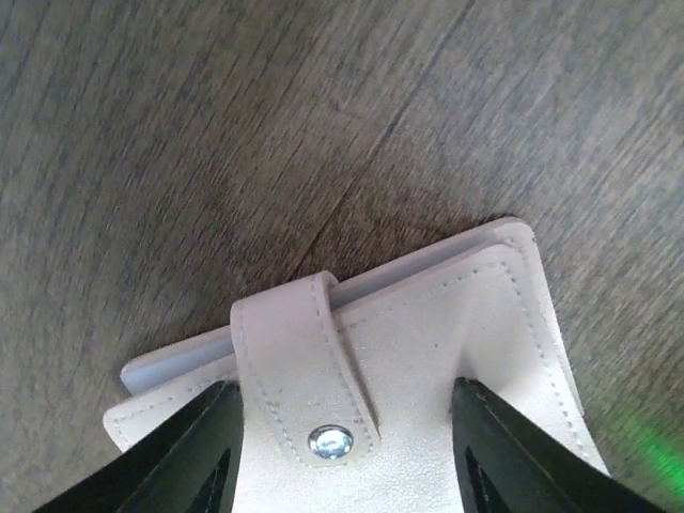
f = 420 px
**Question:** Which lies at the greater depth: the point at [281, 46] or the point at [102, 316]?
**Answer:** For the point at [281, 46] versus the point at [102, 316], the deeper object is the point at [102, 316].

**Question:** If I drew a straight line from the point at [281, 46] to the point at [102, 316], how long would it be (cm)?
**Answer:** The point at [281, 46] and the point at [102, 316] sit about 7.5cm from each other.

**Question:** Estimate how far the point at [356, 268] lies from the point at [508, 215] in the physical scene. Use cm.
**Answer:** The 3D distance between the point at [508, 215] and the point at [356, 268] comes to 3.3cm.

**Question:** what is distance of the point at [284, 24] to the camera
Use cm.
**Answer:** From where the picture was taken, the point at [284, 24] is about 7.3cm away.

